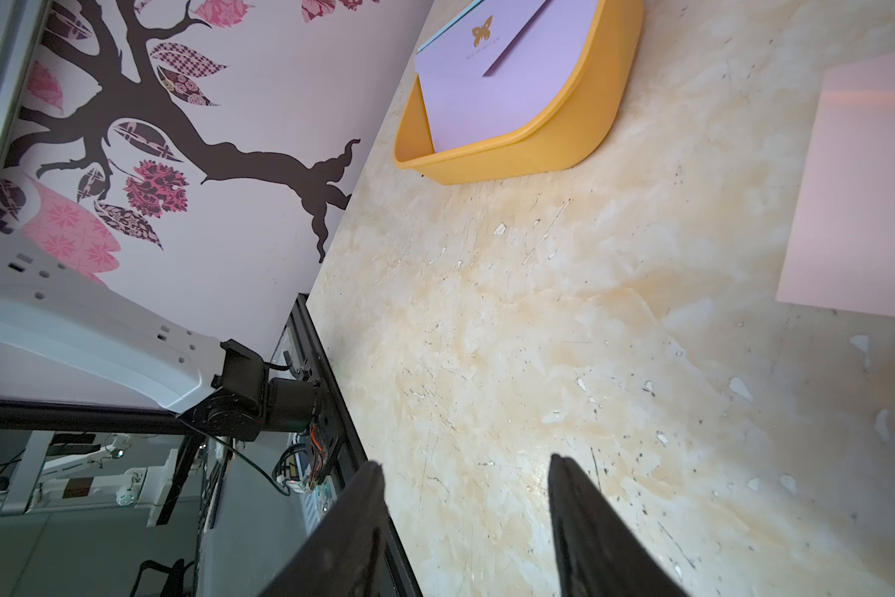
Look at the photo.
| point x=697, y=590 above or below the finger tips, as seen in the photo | below |
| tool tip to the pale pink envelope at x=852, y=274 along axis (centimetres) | 6.4 |
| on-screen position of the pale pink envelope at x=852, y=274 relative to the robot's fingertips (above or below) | above |
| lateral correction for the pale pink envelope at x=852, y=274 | right |
